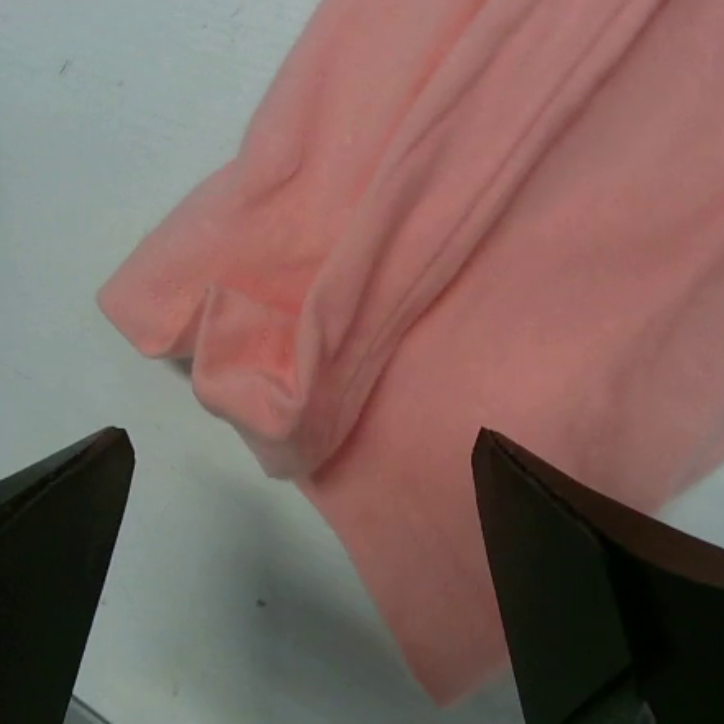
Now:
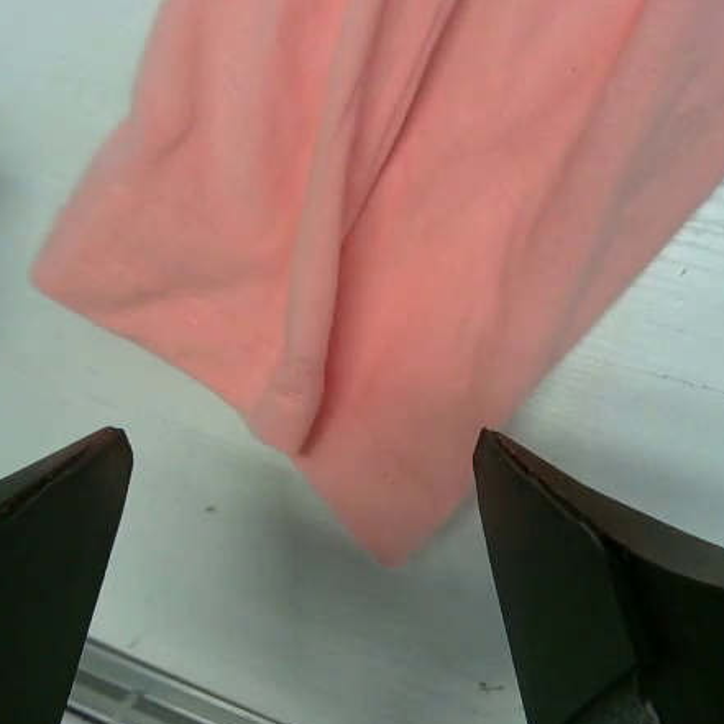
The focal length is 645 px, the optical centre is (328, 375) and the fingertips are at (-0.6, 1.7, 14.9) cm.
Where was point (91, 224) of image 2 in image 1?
[171, 256]
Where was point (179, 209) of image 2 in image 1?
[264, 256]
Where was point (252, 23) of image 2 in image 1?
[381, 78]
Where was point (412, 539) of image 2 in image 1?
[473, 676]
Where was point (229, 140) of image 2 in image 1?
[334, 193]
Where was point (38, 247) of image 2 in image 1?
[114, 271]
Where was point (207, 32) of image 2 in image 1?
[333, 80]
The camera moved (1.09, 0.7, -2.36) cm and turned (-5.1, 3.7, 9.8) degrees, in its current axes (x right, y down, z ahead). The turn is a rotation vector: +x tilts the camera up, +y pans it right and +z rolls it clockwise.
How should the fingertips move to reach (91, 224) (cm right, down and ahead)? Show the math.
Same point in image 1: (171, 256)
Lens distortion: small
With the camera's turn undone = (171, 256) rotated by (5.1, -3.7, -9.8) degrees = (99, 226)
Parallax in x = 99 - 91 = 8 px, too small to triangulate
Estimated depth: about 20.7 cm
Right of the camera = (x - centre x) * depth / focal length = (91 - 328) * 20.7 / 645 = -7.6 cm
Down from the camera = (y - centre y) * depth / focal length = (224 - 375) * 20.7 / 645 = -4.8 cm
Offset = (right, down, depth) - fingertips = (-7.6, -4.8, 20.7) - (-0.6, 1.7, 14.9) = (-7.0, -6.5, 5.8) cm
Between the fingers? no
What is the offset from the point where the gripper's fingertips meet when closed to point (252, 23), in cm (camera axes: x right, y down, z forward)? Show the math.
Same point in image 1: (381, 78)
Lens distortion: small
With the camera's turn undone = (381, 78) rotated by (5.1, -3.7, -9.8) degrees = (282, 4)
Parallax in x = 282 - 252 = 30 px
Pixels from centre = 282 - 328 = -46 px
Depth = (focal length * move right - pixels from centre * move ahead) / parallax = (645 * 1.09 - (-46) * (-2.36)) / 30 = (703.05 - 108.56) / 30 = 594.49 / 30 = 19.8 cm
Right of the camera = (x - centre x) * depth / focal length = (252 - 328) * 19.8 / 645 = -2.3 cm
Down from the camera = (y - centre y) * depth / focal length = (23 - 375) * 19.8 / 645 = -10.8 cm
Offset = (right, down, depth) - fingertips = (-2.3, -10.8, 19.8) - (-0.6, 1.7, 14.9) = (-1.7, -12.5, 4.9) cm
Between the fingers? no
